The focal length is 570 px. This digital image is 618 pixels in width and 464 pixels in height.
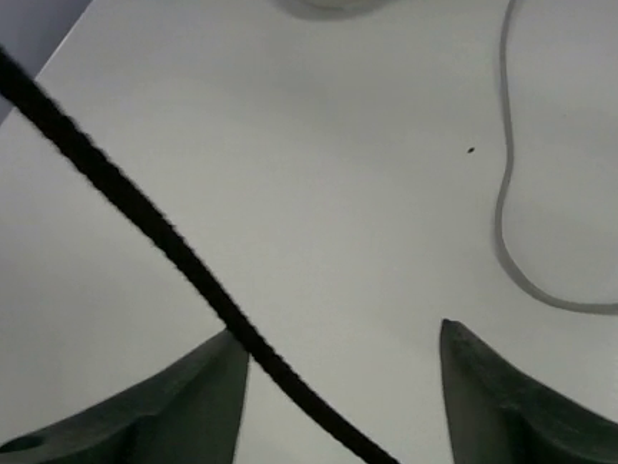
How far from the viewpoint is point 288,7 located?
513 millimetres

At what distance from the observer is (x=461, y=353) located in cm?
11.8

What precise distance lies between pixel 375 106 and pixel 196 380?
13.46 inches

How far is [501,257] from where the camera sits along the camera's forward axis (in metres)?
0.325

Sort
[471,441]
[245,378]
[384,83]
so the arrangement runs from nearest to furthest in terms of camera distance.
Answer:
1. [471,441]
2. [245,378]
3. [384,83]

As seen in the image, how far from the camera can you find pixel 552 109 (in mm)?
349

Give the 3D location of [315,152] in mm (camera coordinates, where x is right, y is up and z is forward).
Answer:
(6, 59, 426)

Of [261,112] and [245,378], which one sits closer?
[245,378]

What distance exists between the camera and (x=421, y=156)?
38.1 centimetres

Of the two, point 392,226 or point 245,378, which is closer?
point 245,378

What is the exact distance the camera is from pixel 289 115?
1.494 ft

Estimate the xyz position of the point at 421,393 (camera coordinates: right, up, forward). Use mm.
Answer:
(64, -92, 313)

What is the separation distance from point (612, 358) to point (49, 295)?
436mm

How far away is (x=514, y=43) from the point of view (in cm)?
38.5

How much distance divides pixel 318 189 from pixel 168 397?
0.321m

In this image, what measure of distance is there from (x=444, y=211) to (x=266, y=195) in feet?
0.457

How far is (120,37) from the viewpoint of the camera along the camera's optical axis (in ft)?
2.023

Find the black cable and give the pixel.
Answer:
[159,238]
